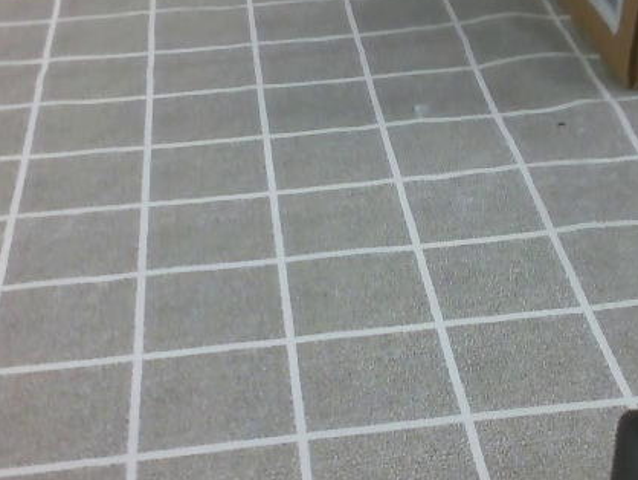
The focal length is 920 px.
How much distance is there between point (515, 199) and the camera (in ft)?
1.122

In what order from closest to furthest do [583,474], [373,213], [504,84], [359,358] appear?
[583,474] → [359,358] → [373,213] → [504,84]

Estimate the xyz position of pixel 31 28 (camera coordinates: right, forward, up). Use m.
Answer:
(-0.139, 0.460, 0.102)

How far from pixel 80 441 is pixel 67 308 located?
0.057 m

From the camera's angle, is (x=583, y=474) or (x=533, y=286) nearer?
(x=583, y=474)

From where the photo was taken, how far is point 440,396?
27.1 cm

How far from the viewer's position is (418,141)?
37.3cm

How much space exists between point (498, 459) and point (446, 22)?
0.257 m

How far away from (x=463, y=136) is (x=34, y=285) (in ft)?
0.573

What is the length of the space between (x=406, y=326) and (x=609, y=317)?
65mm

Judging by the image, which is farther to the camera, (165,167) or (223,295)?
(165,167)

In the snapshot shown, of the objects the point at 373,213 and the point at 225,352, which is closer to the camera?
the point at 225,352

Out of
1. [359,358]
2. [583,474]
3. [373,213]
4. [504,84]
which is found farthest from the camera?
[504,84]

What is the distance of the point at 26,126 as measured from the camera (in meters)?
0.393

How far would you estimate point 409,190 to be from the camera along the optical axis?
34.9cm

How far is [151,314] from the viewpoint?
30.2 centimetres

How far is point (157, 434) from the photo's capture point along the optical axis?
0.264 metres

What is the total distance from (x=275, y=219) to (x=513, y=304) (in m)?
0.093

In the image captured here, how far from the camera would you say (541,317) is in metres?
0.295

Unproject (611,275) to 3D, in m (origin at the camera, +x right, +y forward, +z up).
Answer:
(0.097, 0.308, -0.012)

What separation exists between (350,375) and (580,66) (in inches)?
8.18

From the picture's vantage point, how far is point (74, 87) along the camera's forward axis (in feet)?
1.360

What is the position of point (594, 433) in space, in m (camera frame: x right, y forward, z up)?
(0.078, 0.258, -0.054)
